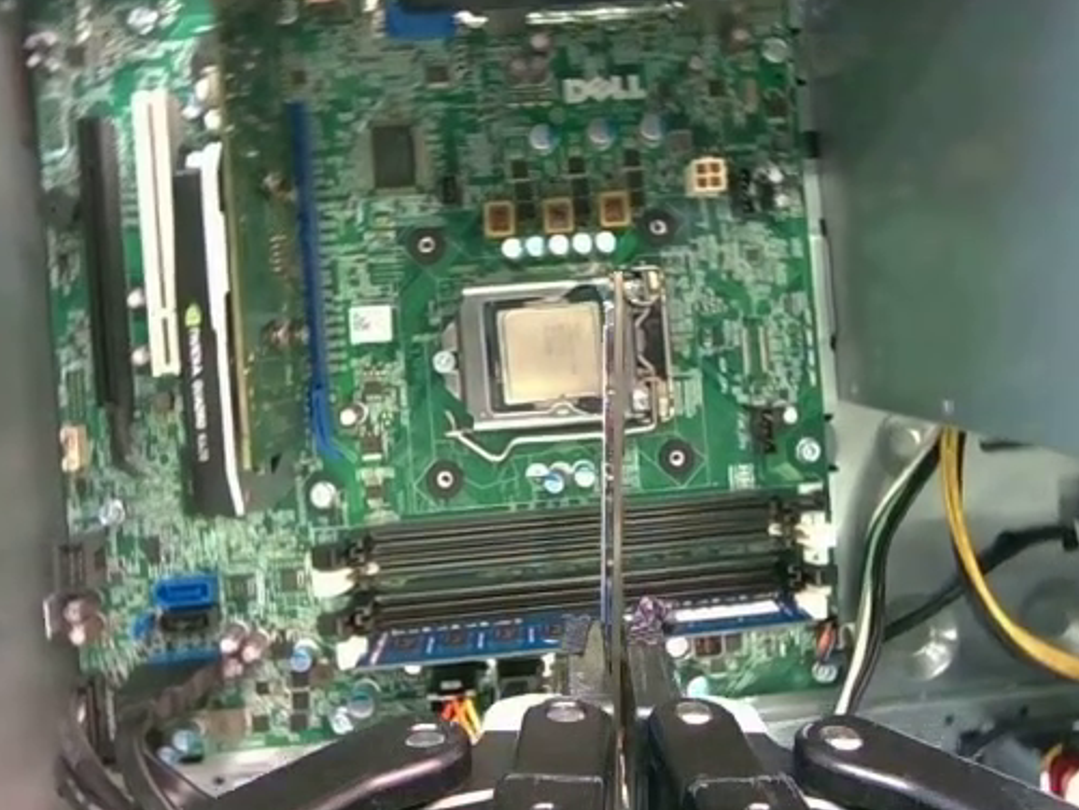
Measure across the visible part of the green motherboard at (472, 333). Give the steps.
Actual size ≈ 24.1 cm
Opposite edges: (56, 351), (812, 319)
Size in the image = √((812 - 56)² + (351 - 319)²) = 757 px
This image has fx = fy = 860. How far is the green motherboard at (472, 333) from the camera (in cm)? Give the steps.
Distance from the camera = focal length · actual size / size in the image = 860 · 24.1 / 757 = 27.4 cm
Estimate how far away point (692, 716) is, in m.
0.108
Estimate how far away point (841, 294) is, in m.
0.282
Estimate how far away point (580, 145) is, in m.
0.277
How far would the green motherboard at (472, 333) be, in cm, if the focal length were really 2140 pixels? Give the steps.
Distance from the camera = focal length · actual size / size in the image = 2140 · 24.1 / 757 = 68.1 cm
